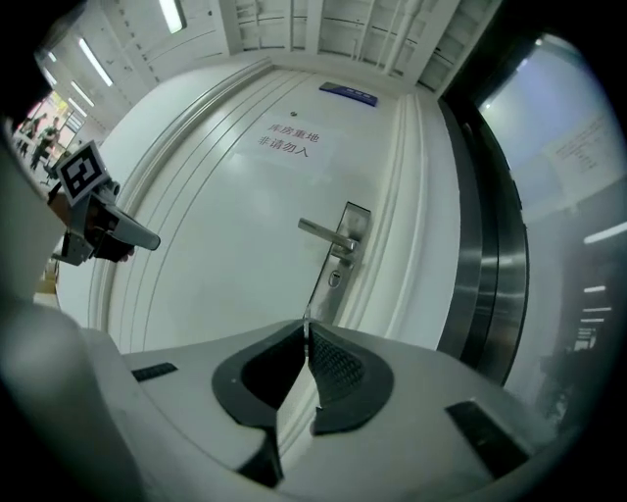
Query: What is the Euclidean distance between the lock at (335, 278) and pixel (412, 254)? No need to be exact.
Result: Pixel (412, 254) lies at a distance from the lock at (335, 278) of about 0.20 meters.
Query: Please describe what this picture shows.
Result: A wide-angle view from a gripper's camera shows the gripper's dark-tipped jaws in front of a white door with a metal lever handle and a sign in red Chinese characters, with a glossy panel to the right and another device bearing a black-and-white square marker to the left.
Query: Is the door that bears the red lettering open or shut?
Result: The door appears to be shut.
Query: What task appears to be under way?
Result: Apparently opening a door by its handle
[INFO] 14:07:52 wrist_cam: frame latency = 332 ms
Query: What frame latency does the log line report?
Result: 332 ms
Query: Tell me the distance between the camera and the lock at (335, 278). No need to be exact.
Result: In camera coordinates, the lock at (335, 278) has a depth of 0.35 meters.
